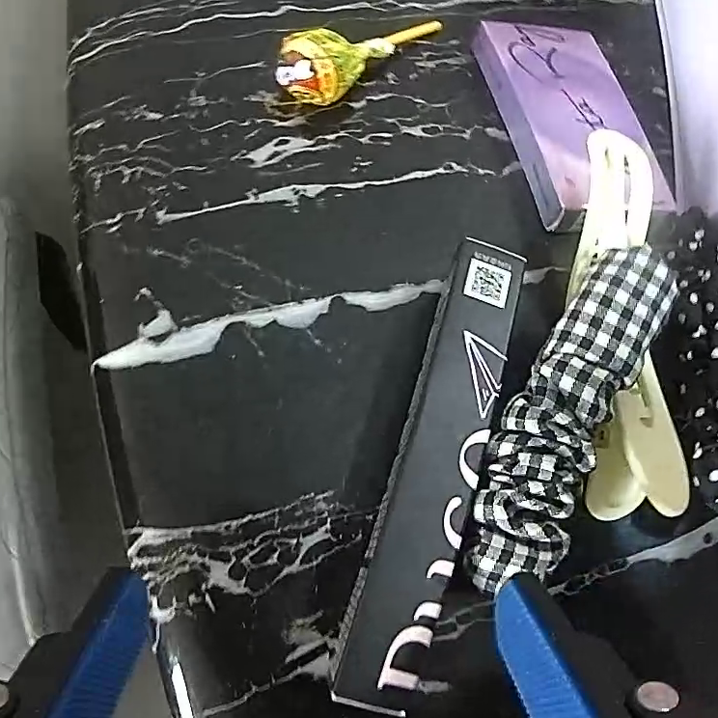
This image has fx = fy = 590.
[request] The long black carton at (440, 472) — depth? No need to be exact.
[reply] The long black carton at (440, 472) sits about 13 centimeters away.
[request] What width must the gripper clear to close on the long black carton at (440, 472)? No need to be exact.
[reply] Around 2 centimeters across.
